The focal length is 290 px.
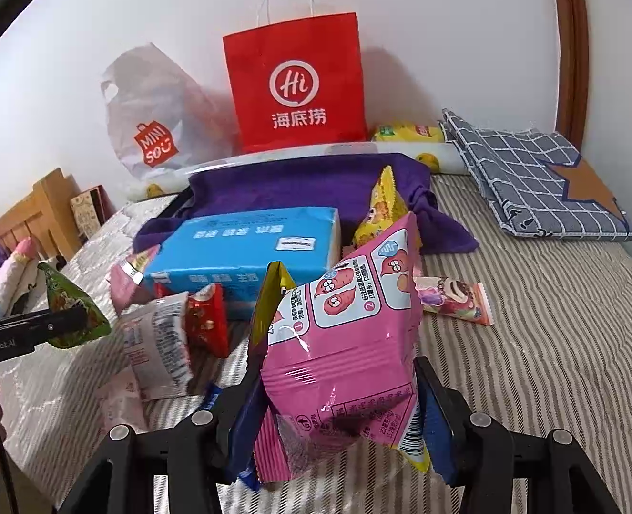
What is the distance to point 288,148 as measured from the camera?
1.517 feet

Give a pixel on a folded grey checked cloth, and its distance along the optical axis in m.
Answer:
(535, 176), 0.336 m

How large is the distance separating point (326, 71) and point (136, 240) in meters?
0.369

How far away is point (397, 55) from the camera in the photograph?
469 millimetres

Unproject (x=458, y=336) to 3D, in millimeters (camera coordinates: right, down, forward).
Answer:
(103, 57, 190)

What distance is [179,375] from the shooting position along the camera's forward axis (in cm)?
17.5

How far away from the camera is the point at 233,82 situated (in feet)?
1.433

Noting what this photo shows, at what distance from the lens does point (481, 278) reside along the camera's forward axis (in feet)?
0.763

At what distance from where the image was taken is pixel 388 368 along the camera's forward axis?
0.083 metres

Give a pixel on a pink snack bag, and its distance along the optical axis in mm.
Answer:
(349, 334), 90 mm

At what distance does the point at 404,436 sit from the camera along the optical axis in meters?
0.085

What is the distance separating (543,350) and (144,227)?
0.430 m

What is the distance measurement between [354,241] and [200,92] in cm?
46.6

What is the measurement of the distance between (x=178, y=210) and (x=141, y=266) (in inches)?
7.51

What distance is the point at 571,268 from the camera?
221mm

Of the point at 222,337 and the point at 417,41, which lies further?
the point at 417,41

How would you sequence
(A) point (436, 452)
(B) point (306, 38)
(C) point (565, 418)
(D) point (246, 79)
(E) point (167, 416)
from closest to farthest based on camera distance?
(A) point (436, 452), (C) point (565, 418), (E) point (167, 416), (B) point (306, 38), (D) point (246, 79)

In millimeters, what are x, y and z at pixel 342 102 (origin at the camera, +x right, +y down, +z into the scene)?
(38, -254, 434)

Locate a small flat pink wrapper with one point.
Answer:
[455, 300]

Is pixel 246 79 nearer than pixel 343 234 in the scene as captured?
No
